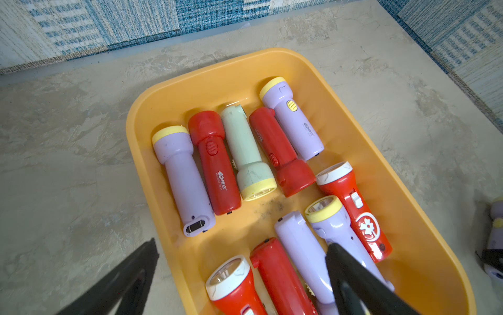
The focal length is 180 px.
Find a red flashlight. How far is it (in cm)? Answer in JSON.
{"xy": [296, 177], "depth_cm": 21.5}
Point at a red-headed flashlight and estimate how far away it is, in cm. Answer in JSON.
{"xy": [292, 302], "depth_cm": 17.8}
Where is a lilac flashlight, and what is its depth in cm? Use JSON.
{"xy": [171, 141], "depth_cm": 20.6}
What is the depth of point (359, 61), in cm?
36.3
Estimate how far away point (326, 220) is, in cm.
20.4
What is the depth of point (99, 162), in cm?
22.8
